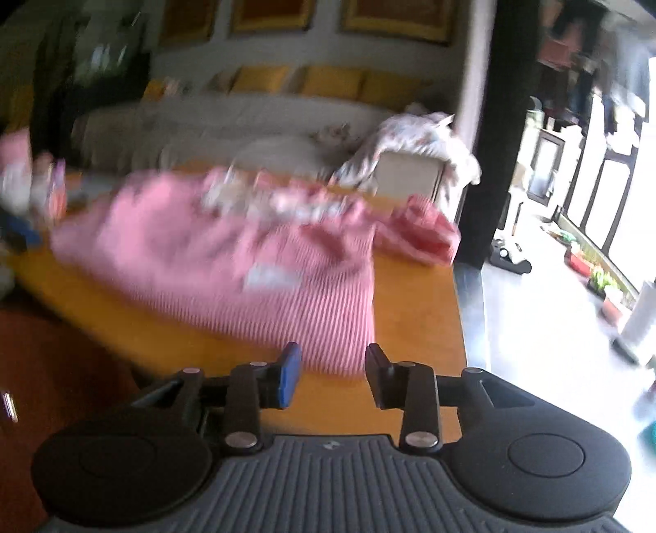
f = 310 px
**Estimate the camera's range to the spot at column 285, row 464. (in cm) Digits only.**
5.1

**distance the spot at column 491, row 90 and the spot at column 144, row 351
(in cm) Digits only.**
154.9

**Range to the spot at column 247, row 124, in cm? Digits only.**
177.3

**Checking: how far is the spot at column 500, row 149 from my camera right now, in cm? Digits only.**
122.1

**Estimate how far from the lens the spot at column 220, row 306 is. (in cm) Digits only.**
23.9

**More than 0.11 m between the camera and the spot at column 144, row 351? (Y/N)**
Y.

